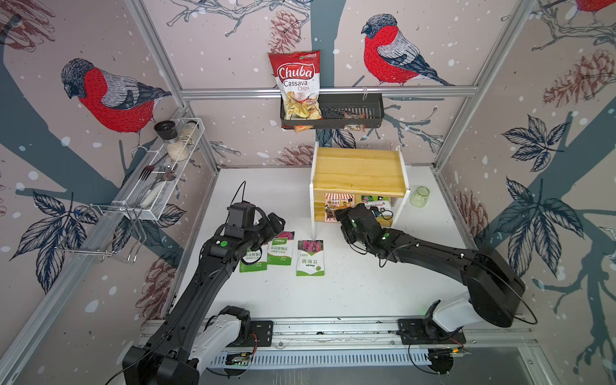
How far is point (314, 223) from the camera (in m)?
0.849
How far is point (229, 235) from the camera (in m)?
0.583
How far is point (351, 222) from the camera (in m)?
0.669
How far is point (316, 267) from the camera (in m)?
0.883
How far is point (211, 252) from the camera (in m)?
0.526
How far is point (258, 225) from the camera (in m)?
0.698
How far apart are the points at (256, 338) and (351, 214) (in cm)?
49.6
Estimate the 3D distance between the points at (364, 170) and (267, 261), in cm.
50.8
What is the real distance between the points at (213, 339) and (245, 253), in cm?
19.7
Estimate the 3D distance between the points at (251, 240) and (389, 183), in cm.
44.4
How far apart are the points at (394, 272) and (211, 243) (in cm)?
67.5
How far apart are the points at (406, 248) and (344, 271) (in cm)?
36.9
